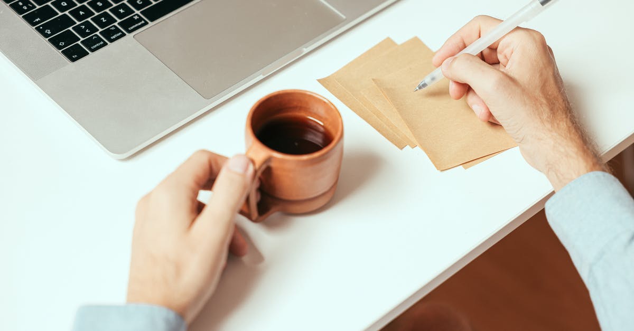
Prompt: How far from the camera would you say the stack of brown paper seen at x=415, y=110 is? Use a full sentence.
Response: The estimated depth of the stack of brown paper seen at x=415, y=110 from the camera is 74.9cm.

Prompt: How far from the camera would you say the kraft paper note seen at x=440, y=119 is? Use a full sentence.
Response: The estimated depth of the kraft paper note seen at x=440, y=119 from the camera is 74.7cm.

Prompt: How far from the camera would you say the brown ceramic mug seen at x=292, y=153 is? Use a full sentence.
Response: The estimated depth of the brown ceramic mug seen at x=292, y=153 from the camera is 65.6cm.

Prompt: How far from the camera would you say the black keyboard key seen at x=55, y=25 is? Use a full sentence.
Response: The estimated depth of the black keyboard key seen at x=55, y=25 from the camera is 77.1cm.

